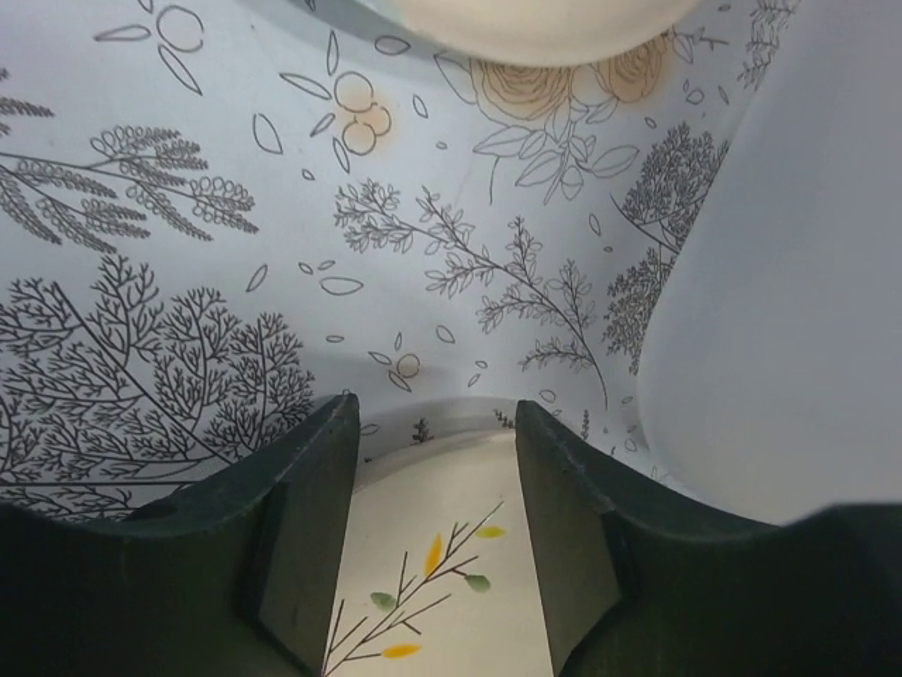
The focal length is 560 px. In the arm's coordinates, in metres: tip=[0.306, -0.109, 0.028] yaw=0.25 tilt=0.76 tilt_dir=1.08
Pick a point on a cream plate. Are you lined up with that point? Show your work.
Cream plate: at (509, 31)
Where the gripper would land, going straight down: (409, 392)
Gap right in the picture ≈ 0.019 m
Gap up in the picture ≈ 0.092 m
Picture right, in the arm's axes = (cos(yaw), sin(yaw)) = (cos(0.25), sin(0.25)) = (0.969, 0.247)
Picture up, in the arm's axes = (-sin(yaw), cos(yaw)) = (-0.247, 0.969)
Move = gap right · picture right + gap up · picture up = 0.019 · (0.969, 0.247) + 0.092 · (-0.247, 0.969) = (-0.004, 0.094) m
Target = tip + move = (0.306, -0.109) + (-0.004, 0.094) = (0.302, -0.015) m
Length of the move = √((-0.004)² + 0.094²) = 0.094 m
Lined up (within 0.02 m)? 0.094 ≥ 0.02, so no
